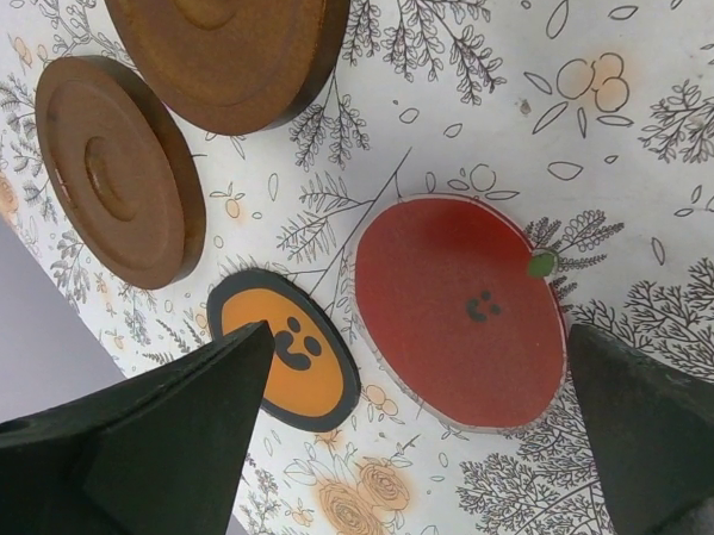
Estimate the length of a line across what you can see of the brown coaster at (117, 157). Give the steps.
True size ~ 10.4 cm
Opposite edges: (66, 58), (176, 279)
Apparent size = sqrt((176 - 66)**2 + (279 - 58)**2) = 247 px
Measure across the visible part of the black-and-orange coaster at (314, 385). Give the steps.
True size ~ 8.2 cm
Opposite edges: (234, 274), (339, 424)
Apparent size = sqrt((339 - 234)**2 + (424 - 274)**2) = 183 px
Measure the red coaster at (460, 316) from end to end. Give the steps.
True size ~ 8.6 cm
Opposite edges: (407, 201), (515, 427)
Apparent size = sqrt((515 - 407)**2 + (427 - 201)**2) = 250 px
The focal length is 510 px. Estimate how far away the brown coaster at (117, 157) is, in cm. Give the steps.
Depth = focal length * true size / apparent size = 510 * 10.4 / 247 = 21.5 cm
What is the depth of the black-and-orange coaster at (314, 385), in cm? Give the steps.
Depth = focal length * true size / apparent size = 510 * 8.2 / 183 = 22.9 cm
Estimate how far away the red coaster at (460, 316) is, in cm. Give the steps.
Depth = focal length * true size / apparent size = 510 * 8.6 / 250 = 17.5 cm
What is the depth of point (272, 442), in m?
0.271
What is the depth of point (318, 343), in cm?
21.5
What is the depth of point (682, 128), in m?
0.117
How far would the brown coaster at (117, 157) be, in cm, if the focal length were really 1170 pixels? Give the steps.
Depth = focal length * true size / apparent size = 1170 * 10.4 / 247 = 49.3 cm
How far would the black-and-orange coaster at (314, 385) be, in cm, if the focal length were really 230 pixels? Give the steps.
Depth = focal length * true size / apparent size = 230 * 8.2 / 183 = 10.3 cm
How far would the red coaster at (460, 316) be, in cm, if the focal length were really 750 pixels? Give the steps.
Depth = focal length * true size / apparent size = 750 * 8.6 / 250 = 25.8 cm
